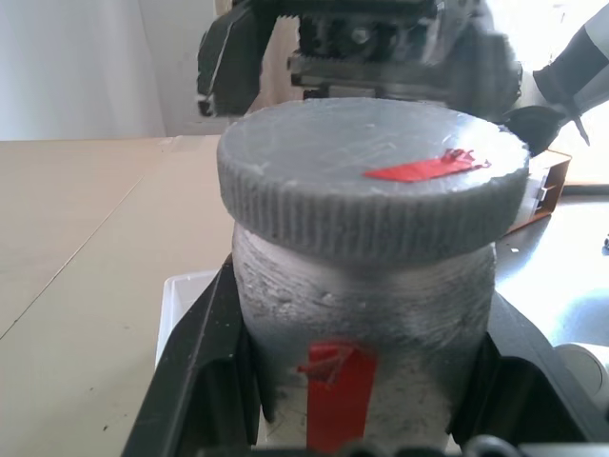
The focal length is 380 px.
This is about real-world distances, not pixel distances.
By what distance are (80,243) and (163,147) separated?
0.301 metres

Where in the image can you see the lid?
(370, 190)

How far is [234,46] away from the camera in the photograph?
115 millimetres

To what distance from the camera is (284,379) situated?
64 millimetres

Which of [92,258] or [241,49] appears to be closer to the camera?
[241,49]

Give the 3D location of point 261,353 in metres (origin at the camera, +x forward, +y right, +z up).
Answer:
(0.065, -0.008, -0.021)

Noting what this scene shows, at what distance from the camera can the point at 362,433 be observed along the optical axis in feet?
0.215

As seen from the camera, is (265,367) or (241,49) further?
(241,49)

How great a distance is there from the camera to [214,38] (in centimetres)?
11.2

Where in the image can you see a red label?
(335, 395)

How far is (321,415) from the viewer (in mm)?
64

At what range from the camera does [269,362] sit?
64 mm

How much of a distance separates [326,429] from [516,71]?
114mm

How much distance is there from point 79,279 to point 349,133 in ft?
1.087

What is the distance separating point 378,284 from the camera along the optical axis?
0.177 ft

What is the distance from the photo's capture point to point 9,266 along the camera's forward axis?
33.9 cm

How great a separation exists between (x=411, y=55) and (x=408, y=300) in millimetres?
108

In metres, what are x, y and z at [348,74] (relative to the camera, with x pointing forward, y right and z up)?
(0.141, 0.017, 0.059)

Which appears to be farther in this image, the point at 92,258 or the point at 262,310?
the point at 92,258
